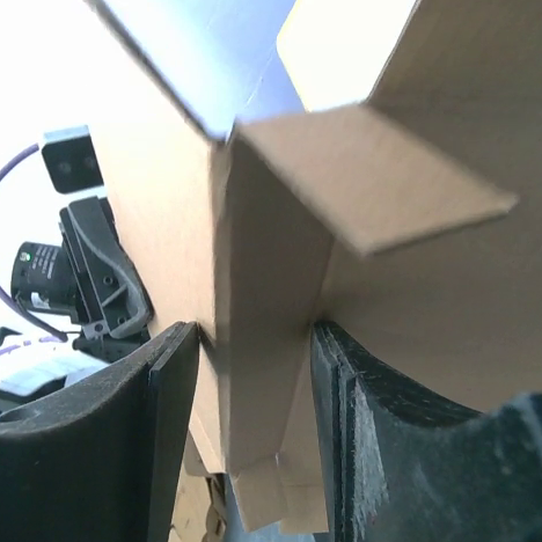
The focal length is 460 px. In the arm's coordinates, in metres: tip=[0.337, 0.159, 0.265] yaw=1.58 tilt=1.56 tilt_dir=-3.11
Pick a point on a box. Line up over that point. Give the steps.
Box: pixel (262, 213)
Where the gripper would land: (305, 337)
Offset right in the image: about 0.053 m, ignoring height (the point only appears left of the landing spot because of the viewpoint)
Offset up in the image: about -0.004 m
Image right, in the arm's axes = (cos(yaw), sin(yaw)) = (cos(1.58), sin(1.58)) = (-0.009, 1.000)
Image up, in the arm's axes = (-sin(yaw), cos(yaw)) = (-1.000, -0.009)
Move = offset right * image right + offset up * image up = 0.053 * (-0.009, 1.000) + (-0.004) * (-1.000, -0.009) = (0.004, 0.053) m
Target = tip + move = (0.337, 0.159) + (0.004, 0.053) = (0.341, 0.212) m
Distance to move = sqrt(0.004^2 + 0.053^2) = 0.053 m
Lined up before the move (within 0.02 m)? 0.053 >= 0.02, so no
